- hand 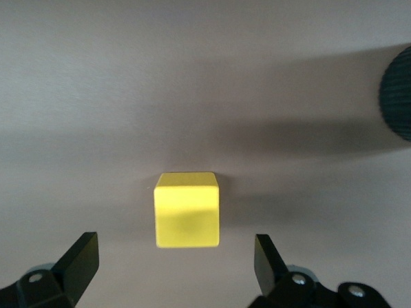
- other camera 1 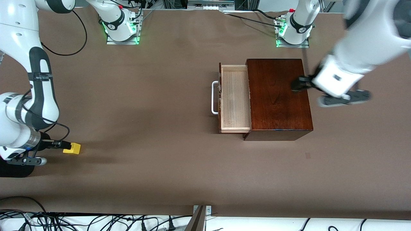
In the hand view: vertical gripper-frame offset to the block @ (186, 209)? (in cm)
0.5cm up
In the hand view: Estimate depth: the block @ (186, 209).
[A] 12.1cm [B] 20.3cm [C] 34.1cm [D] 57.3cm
B
